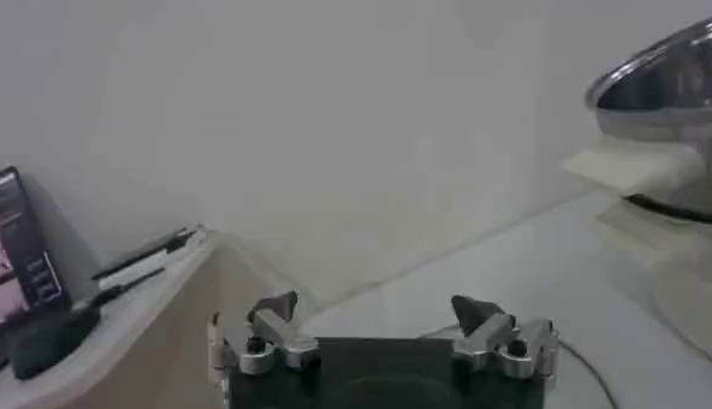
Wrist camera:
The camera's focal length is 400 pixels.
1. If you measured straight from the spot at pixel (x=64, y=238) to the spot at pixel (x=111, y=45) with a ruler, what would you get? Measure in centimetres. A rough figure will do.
35 centimetres
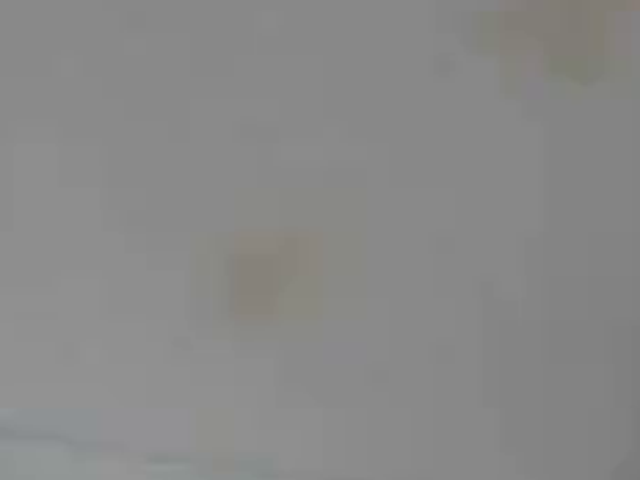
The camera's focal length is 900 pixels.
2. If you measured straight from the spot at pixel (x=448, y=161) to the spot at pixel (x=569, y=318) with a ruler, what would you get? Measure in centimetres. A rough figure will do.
13 centimetres
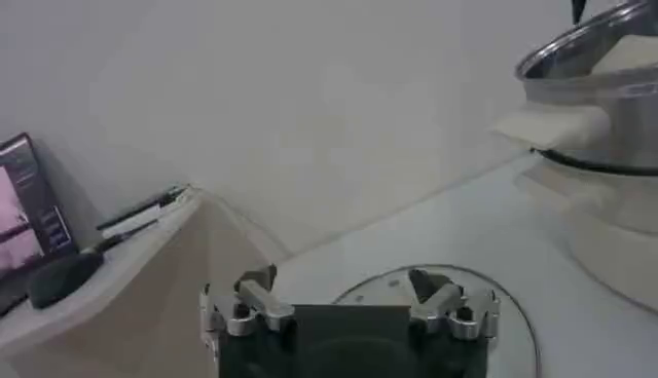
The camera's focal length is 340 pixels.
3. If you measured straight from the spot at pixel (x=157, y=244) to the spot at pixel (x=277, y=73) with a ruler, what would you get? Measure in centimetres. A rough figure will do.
34 centimetres
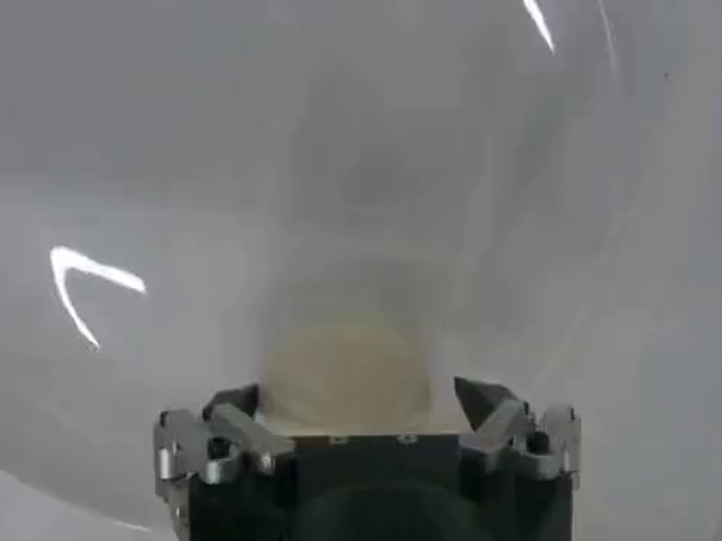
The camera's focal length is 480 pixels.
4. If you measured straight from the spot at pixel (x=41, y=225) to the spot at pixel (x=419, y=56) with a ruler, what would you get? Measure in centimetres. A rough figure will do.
17 centimetres
